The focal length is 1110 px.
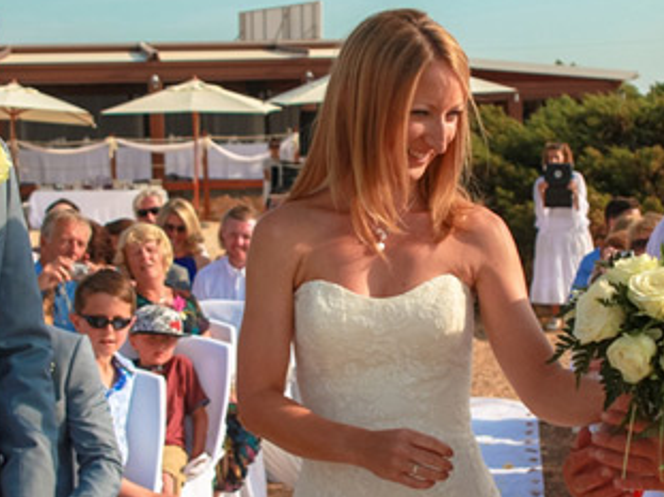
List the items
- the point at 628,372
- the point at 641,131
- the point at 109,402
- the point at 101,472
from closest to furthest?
the point at 628,372 < the point at 101,472 < the point at 109,402 < the point at 641,131

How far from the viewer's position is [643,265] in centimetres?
226

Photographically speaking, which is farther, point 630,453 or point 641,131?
point 641,131

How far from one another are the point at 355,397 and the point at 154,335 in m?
3.31

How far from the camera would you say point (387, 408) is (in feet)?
9.09

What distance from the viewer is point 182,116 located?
116ft

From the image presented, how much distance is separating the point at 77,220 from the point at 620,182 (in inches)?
427

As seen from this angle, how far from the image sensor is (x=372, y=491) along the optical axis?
2796 mm

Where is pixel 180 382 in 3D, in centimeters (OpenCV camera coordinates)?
(-82, 72, 599)

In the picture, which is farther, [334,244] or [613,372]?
[334,244]

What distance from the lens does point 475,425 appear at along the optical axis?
950 cm

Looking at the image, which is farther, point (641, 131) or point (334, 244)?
point (641, 131)

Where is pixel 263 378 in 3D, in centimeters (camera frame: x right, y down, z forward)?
(-17, 32, 277)

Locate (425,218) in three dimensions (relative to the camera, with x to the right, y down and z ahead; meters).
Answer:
(0.24, -0.08, 2.90)

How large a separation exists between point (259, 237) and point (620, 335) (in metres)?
0.98

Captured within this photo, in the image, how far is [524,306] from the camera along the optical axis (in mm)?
2865

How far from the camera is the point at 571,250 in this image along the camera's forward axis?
14806 millimetres

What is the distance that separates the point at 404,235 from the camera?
286cm

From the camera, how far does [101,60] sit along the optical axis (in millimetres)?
32960

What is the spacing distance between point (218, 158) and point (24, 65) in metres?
6.75

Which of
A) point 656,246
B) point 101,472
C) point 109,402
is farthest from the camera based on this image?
point 109,402

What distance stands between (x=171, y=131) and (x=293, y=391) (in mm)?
28847

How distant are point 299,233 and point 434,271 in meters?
0.35
